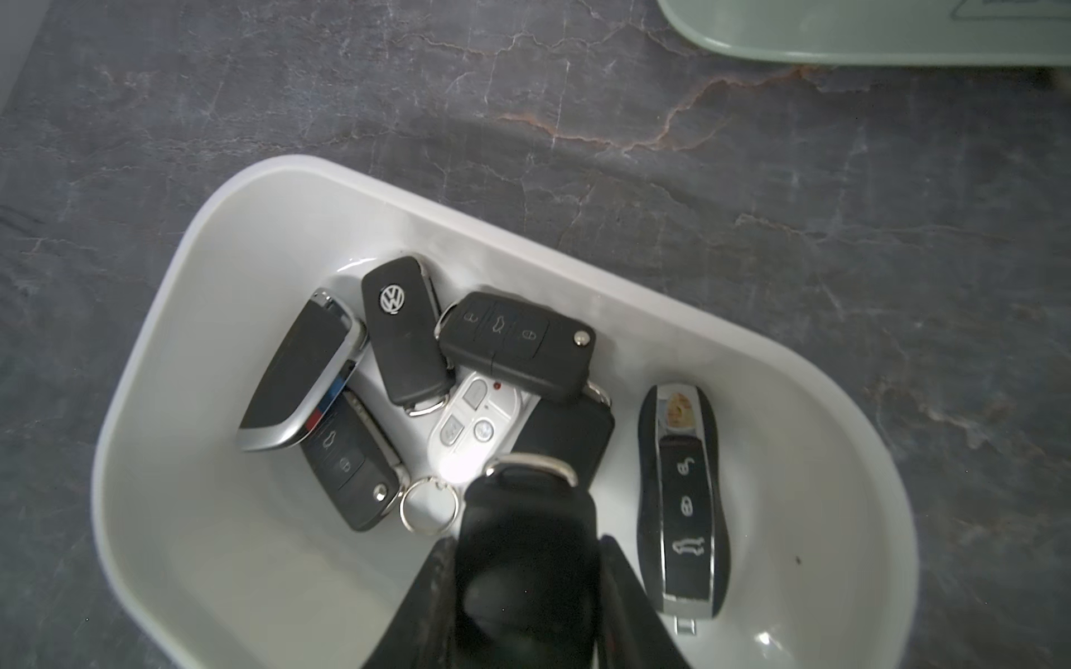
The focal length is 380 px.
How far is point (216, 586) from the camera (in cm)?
14.8
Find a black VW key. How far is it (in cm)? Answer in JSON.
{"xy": [507, 338], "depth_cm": 15.6}
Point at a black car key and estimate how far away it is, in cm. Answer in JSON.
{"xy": [396, 286], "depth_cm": 17.5}
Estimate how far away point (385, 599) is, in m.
0.181
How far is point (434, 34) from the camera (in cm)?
20.8
